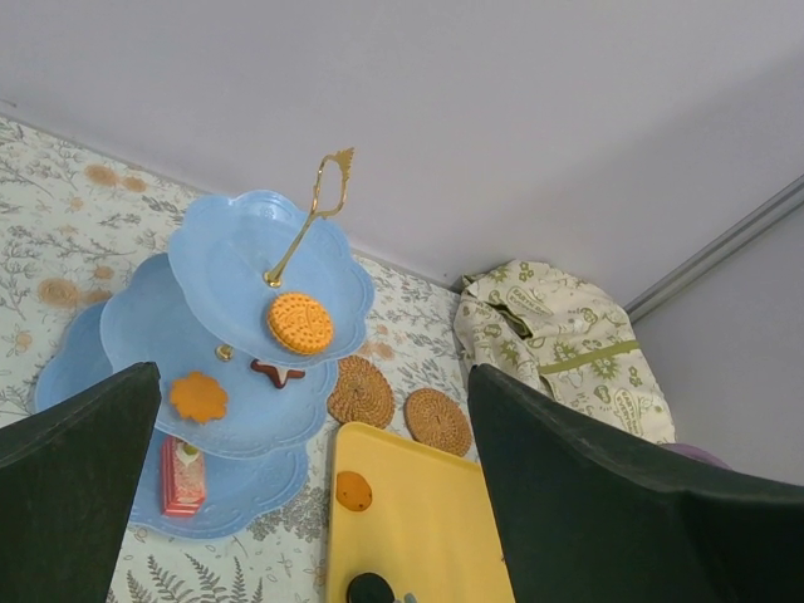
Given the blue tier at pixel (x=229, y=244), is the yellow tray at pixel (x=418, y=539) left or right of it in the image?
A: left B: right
B

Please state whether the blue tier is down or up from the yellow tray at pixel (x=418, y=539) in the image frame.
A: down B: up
B

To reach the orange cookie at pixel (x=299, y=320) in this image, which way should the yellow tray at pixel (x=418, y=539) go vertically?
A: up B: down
A

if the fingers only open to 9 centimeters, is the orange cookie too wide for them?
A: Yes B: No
B

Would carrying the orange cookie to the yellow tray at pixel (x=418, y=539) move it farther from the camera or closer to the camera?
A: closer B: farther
B

